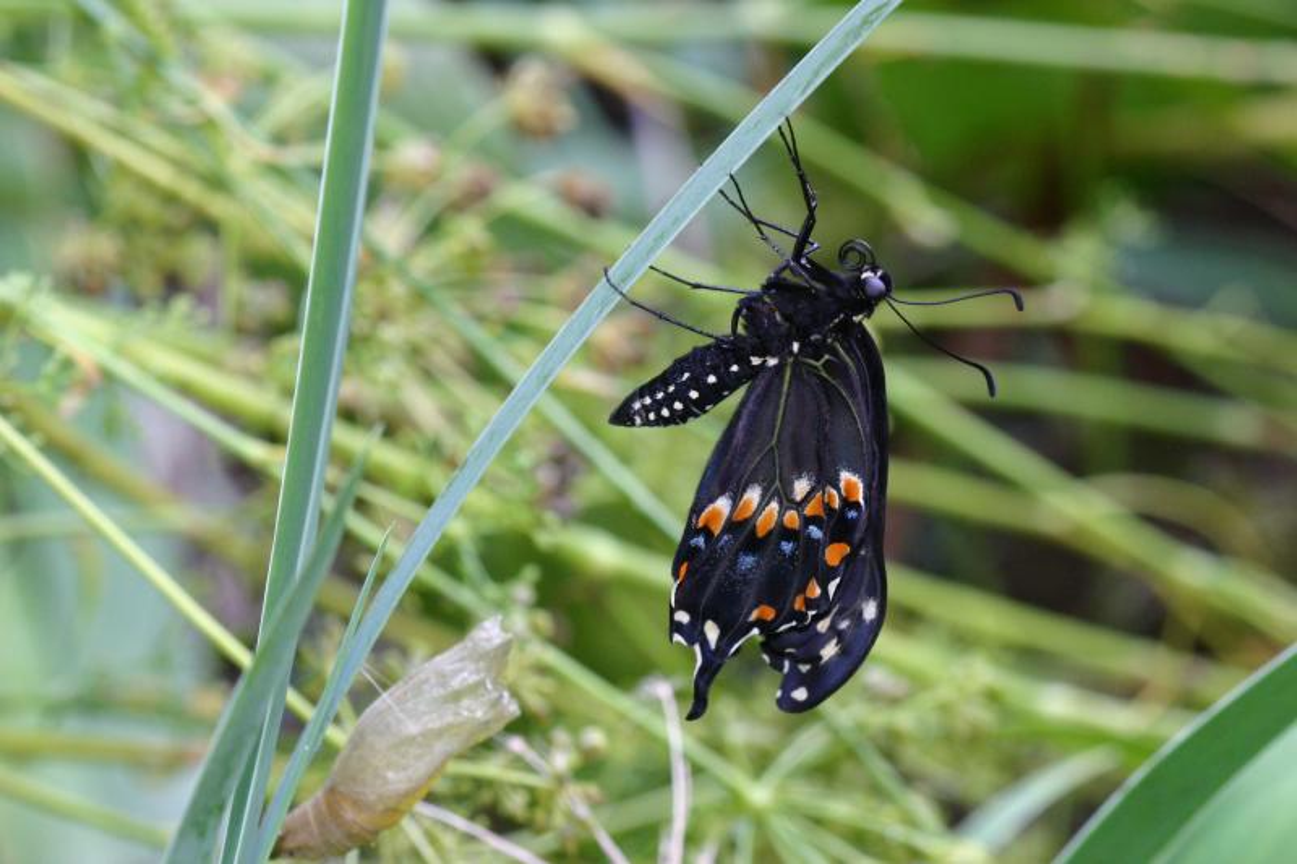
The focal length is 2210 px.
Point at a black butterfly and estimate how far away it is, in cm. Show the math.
Location: (783, 469)
Edges: (779, 702), (788, 128)
Size in pixels = √((788 - 779)² + (702 - 128)²) = 574 px
True size ≈ 6.2 cm
Distance from the camera = focal length × true size / size in pixels = 2210 × 6.2 / 574 = 23.9 cm
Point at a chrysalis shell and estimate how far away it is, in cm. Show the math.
Location: (404, 744)
Edges: (294, 855), (511, 637)
Size in pixels = √((511 - 294)² + (855 - 637)²) = 308 px
True size ≈ 2.6 cm
Distance from the camera = focal length × true size / size in pixels = 2210 × 2.6 / 308 = 18.7 cm
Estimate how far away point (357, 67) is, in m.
0.158
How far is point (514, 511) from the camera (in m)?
0.245
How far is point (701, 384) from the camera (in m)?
0.241
